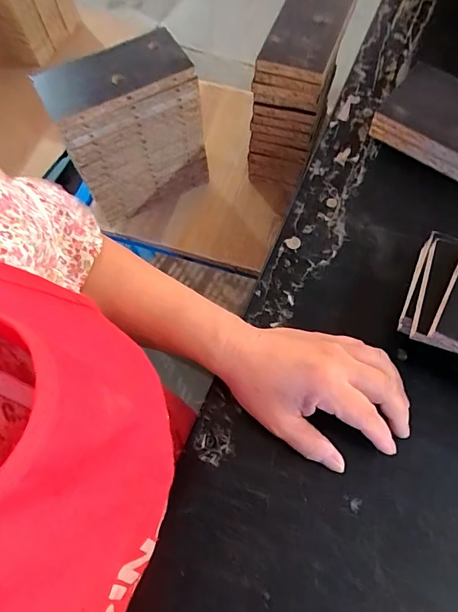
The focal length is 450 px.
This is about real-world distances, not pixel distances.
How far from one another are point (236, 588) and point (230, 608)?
1.3cm

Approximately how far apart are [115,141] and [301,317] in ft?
1.214

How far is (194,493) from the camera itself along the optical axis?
342 mm

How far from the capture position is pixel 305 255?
0.424 meters

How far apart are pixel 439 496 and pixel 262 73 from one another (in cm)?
51.7

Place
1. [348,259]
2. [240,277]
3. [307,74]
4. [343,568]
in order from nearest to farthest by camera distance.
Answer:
[343,568]
[348,259]
[307,74]
[240,277]

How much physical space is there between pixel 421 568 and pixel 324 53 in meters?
0.552

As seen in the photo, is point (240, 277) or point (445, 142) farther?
point (240, 277)

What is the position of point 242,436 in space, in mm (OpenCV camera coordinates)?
(11, 106, 358)

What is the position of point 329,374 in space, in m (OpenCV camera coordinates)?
(0.072, 0.049, 0.317)

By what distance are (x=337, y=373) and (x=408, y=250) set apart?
6.70 inches

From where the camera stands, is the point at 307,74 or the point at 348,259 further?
the point at 307,74

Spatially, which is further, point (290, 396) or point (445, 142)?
point (445, 142)

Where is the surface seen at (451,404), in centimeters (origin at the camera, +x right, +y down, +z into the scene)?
(18.4, 8.1, 36.4)

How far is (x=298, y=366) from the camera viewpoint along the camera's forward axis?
0.321m

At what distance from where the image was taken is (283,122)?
0.628 meters

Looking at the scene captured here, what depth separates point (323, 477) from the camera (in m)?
0.342

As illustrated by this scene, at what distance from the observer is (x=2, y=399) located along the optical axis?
0.631ft

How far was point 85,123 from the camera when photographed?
0.553m

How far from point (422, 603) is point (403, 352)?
18.4 cm

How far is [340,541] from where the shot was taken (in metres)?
0.325

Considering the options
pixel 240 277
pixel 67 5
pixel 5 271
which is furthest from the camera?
pixel 67 5

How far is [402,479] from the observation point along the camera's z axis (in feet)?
1.117
